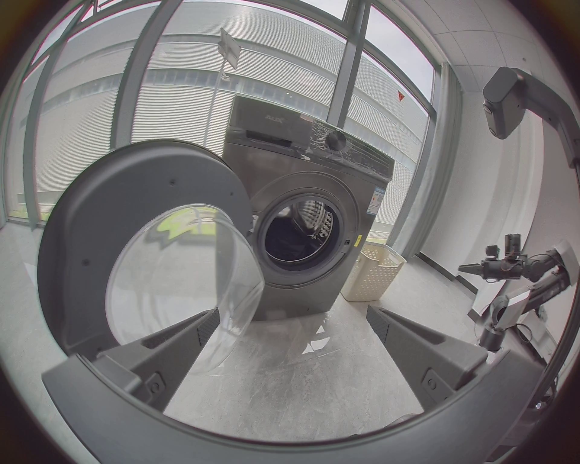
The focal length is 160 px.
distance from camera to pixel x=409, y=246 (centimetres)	173.3
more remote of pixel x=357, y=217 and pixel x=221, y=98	pixel x=221, y=98
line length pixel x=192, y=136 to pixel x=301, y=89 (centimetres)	84.1
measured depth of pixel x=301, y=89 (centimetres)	89.5
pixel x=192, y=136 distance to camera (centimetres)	84.1
